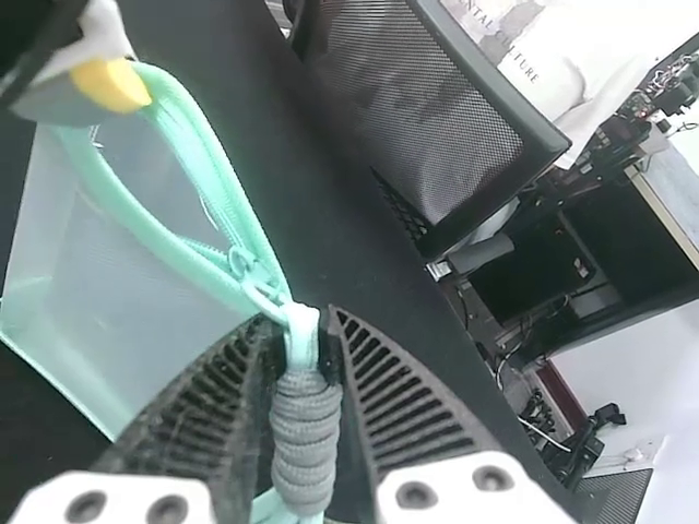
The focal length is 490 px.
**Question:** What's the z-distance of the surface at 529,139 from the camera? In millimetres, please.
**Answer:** 515 mm

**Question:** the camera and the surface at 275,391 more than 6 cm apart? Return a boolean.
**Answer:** true

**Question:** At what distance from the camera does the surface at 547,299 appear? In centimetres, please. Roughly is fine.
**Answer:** 149 cm

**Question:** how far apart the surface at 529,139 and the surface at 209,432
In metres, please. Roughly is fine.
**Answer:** 0.50 m

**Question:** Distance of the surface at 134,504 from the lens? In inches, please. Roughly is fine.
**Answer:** 3 in

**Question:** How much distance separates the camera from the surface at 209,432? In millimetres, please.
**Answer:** 89 mm

